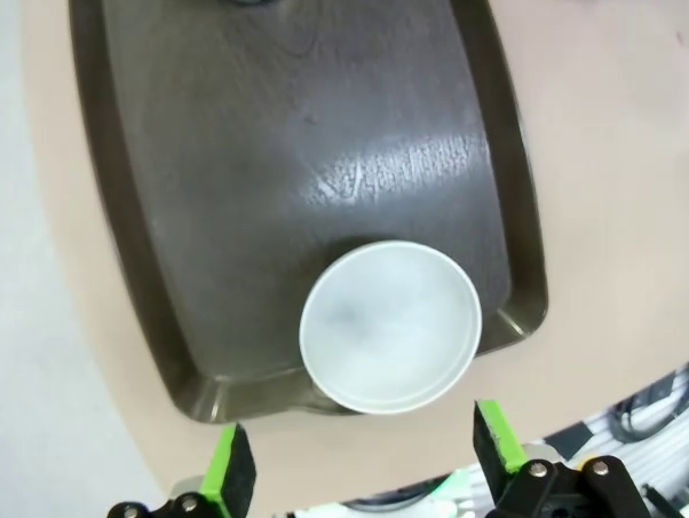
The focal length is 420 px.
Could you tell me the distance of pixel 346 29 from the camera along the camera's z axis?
0.801 feet

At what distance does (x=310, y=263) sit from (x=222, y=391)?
11.7cm

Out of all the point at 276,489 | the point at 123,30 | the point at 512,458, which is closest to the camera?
the point at 512,458

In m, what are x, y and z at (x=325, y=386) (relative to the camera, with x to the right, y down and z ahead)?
(-0.011, 0.076, 0.239)

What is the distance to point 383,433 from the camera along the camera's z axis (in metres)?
0.339

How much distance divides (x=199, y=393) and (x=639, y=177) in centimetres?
41.6

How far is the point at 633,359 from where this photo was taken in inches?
14.76

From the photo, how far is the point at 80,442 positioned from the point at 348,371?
0.816 feet

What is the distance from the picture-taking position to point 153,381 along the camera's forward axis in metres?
0.281

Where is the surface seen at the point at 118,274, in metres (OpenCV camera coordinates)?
(-0.157, 0.010, 0.260)

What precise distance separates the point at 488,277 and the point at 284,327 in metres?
0.151

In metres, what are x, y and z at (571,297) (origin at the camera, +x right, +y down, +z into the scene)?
(0.206, 0.034, 0.337)

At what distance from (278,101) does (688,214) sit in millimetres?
417

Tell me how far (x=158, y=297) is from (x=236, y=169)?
0.101 m

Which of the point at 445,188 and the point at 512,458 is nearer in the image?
the point at 512,458

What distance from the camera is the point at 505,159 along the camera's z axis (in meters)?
0.269

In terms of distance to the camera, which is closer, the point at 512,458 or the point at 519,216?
the point at 512,458

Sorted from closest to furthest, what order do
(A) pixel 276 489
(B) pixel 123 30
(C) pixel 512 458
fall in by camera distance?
(C) pixel 512 458, (B) pixel 123 30, (A) pixel 276 489

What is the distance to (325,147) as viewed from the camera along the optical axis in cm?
25.9

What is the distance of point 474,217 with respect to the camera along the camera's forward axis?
28.0cm

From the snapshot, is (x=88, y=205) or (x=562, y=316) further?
(x=562, y=316)

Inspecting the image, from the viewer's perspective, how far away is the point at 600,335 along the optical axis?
358 millimetres

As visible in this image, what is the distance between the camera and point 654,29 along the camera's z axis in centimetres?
26.6
